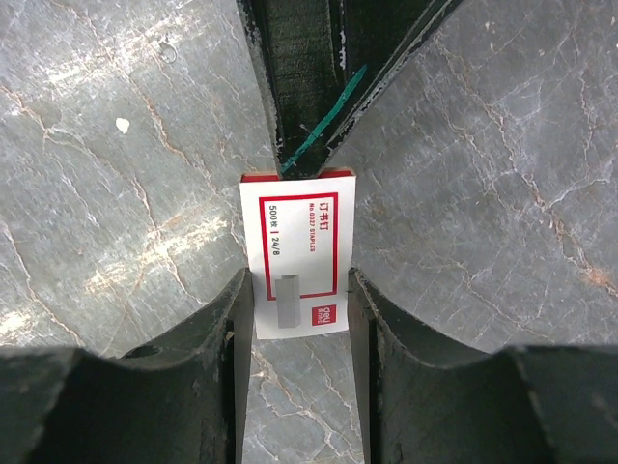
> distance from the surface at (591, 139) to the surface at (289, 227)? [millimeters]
Roughly 197 mm
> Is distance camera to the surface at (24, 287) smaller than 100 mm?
No
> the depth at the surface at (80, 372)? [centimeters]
Roughly 3 cm
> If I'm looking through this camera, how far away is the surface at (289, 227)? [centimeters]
Roughly 13 cm
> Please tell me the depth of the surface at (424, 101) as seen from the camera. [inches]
Roughly 8 in
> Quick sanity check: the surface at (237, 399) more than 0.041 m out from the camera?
Yes
